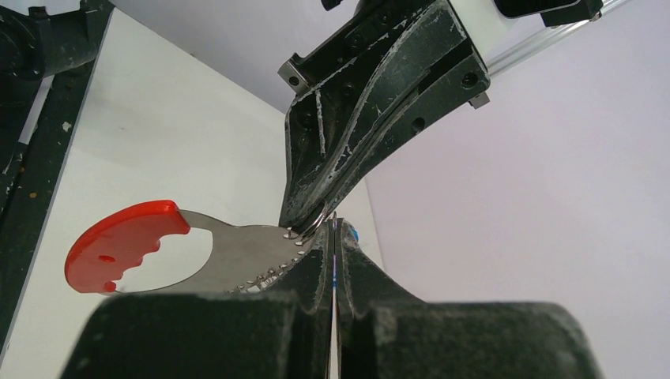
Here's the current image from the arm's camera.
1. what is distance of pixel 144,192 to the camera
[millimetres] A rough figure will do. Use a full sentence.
From the lens, pixel 144,192 is about 459mm away.
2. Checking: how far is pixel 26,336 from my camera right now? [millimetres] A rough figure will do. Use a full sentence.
The z-distance from the camera to pixel 26,336 is 311mm.
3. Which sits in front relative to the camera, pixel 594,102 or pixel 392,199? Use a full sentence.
Of pixel 594,102 and pixel 392,199, the lower depth value goes to pixel 594,102.
